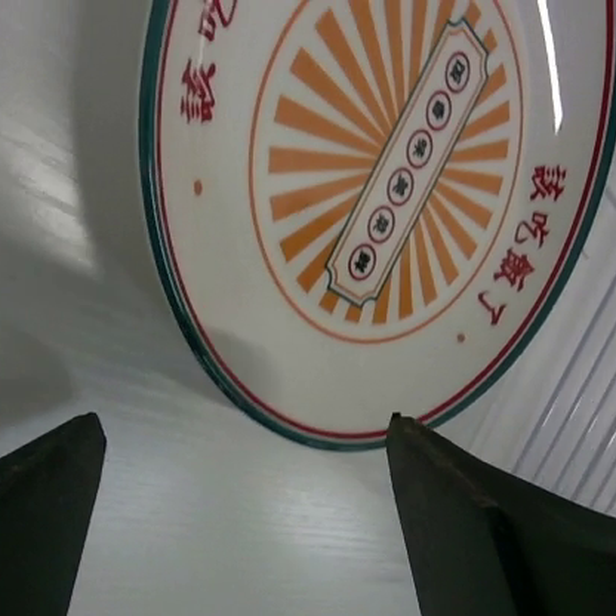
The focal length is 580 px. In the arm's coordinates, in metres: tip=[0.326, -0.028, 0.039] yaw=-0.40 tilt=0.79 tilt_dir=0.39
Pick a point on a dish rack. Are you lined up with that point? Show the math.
Dish rack: at (612, 410)
Going straight down, the gripper lands at: (180, 388)
Error right in the picture ≈ 0.309 m
Error up in the picture ≈ -0.094 m
Picture right, in the arm's axes = (cos(yaw), sin(yaw)) = (cos(-0.40), sin(-0.40)) = (0.921, -0.389)
Picture up, in the arm's axes = (-sin(yaw), cos(yaw)) = (0.389, 0.921)
Move = error right × picture right + error up × picture up = 0.309 × (0.921, -0.389) + (-0.094) × (0.389, 0.921) = (0.248, -0.207) m
Target = tip + move = (0.326, -0.028) + (0.248, -0.207) = (0.574, -0.235) m
Distance to move = √(0.248² + (-0.207)²) = 0.323 m
Lined up (within 0.02 m)? 0.323 ≥ 0.02, so no
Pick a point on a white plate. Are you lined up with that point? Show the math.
White plate: at (375, 173)
Going straight down, the gripper lands at: (180, 388)
Error right in the picture ≈ 0.069 m
Error up in the picture ≈ 0.060 m
Picture right, in the arm's axes = (cos(yaw), sin(yaw)) = (cos(-0.40), sin(-0.40)) = (0.921, -0.389)
Picture up, in the arm's axes = (-sin(yaw), cos(yaw)) = (0.389, 0.921)
Move = error right × picture right + error up × picture up = 0.069 × (0.921, -0.389) + 0.060 × (0.389, 0.921) = (0.087, 0.028) m
Target = tip + move = (0.326, -0.028) + (0.087, 0.028) = (0.413, 0.000) m
Distance to move = √(0.087² + 0.028²) = 0.091 m
Lined up (within 0.02 m)? 0.091 ≥ 0.02, so no
